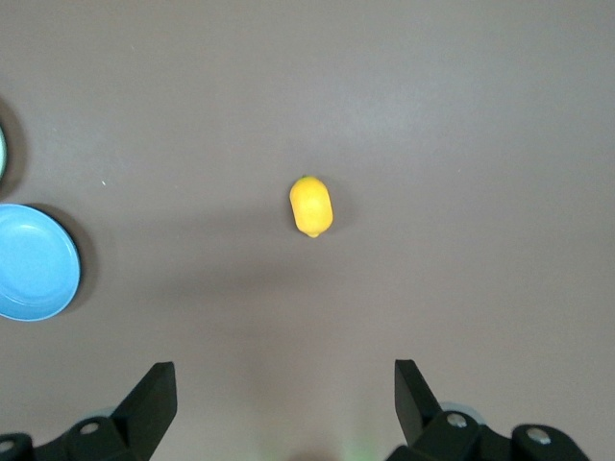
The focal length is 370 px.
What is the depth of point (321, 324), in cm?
62.9
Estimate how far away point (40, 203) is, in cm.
60.3
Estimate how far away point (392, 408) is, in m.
0.660
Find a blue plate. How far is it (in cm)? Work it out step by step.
Position in the image: (34, 262)
Opposite edges: (40, 211), (40, 320)
Span in the image = 320 - 211 = 109 px
True span: about 18.2 cm
Depth = focal length * true span / span in the image = 370 * 18.2 / 109 = 61.8 cm
